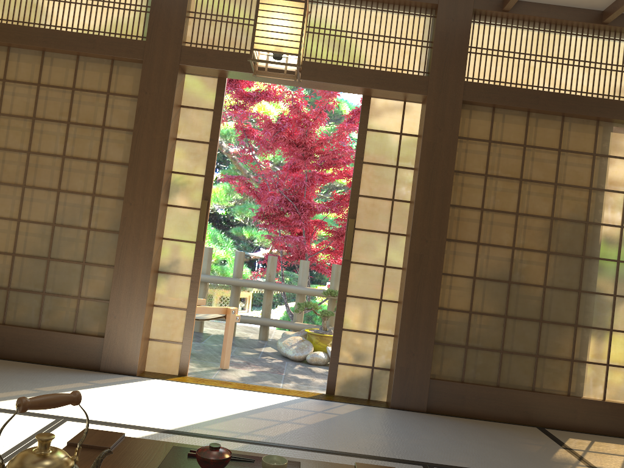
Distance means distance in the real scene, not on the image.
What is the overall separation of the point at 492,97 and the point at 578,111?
621mm

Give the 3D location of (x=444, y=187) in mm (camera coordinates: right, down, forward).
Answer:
(940, -331, 3832)

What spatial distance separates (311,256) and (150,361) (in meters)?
3.41

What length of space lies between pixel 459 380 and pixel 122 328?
2418 millimetres

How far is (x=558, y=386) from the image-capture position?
3.87 meters

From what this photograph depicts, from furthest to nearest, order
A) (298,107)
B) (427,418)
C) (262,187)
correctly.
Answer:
(262,187) → (298,107) → (427,418)

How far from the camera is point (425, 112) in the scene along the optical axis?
3865 mm

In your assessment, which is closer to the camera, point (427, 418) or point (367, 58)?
point (427, 418)

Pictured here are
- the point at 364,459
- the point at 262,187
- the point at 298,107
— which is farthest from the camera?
the point at 262,187

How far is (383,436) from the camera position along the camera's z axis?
10.3ft

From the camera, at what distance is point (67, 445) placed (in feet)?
5.24

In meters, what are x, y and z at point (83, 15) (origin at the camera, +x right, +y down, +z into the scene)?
(-1.68, -1.60, 3.96)

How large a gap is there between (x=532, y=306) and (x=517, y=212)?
685 mm

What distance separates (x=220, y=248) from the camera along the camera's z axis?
9979 mm

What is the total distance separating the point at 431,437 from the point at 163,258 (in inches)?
87.8

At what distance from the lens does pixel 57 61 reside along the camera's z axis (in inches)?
156

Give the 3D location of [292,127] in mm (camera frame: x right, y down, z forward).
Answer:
(-236, -1277, 6453)

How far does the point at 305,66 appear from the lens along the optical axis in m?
3.87

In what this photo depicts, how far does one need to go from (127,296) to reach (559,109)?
3.34 metres

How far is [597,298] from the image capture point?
3899mm

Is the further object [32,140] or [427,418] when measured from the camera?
[32,140]

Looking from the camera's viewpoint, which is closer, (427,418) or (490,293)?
(427,418)

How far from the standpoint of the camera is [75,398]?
3.77ft
